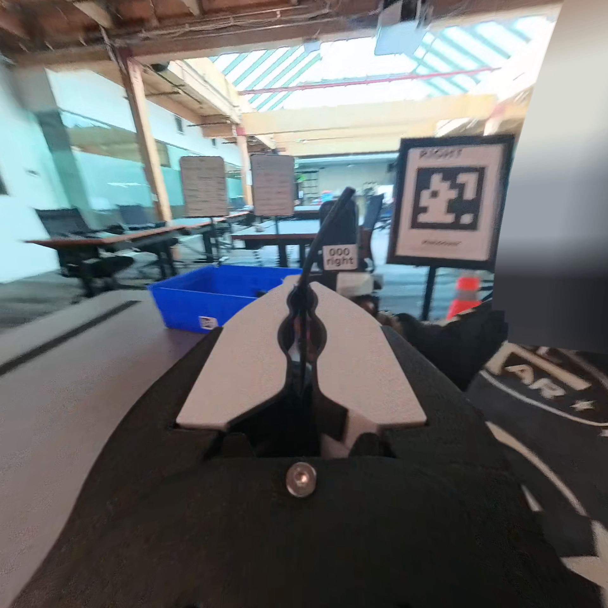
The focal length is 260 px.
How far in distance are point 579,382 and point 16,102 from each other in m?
6.69

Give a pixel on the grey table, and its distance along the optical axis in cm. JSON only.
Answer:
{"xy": [66, 378], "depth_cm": 42.8}

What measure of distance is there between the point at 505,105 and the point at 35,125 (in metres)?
8.25

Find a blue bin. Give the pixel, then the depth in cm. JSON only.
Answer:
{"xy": [210, 296], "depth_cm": 48.9}

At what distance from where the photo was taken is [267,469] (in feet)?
0.17

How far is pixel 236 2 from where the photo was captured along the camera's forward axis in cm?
317.8

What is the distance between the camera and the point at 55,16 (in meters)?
3.38

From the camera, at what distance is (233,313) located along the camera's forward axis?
1.611 ft

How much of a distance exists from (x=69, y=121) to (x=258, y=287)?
5.87 metres

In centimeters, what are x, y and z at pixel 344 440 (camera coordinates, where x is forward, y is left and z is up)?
(7.2, -1.2, -3.9)

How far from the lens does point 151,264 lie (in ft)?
13.10

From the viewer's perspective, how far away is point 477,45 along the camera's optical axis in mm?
4229

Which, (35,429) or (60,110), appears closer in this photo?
(35,429)

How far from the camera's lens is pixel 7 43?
358.5cm

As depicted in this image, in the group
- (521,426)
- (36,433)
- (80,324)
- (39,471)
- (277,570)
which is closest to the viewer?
(277,570)

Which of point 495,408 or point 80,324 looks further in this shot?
point 80,324

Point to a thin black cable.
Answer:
[324,230]

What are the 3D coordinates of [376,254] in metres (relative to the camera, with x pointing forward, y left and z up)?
(4.111, -1.176, 0.799)

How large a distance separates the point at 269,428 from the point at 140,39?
17.352ft

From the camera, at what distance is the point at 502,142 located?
1.882ft
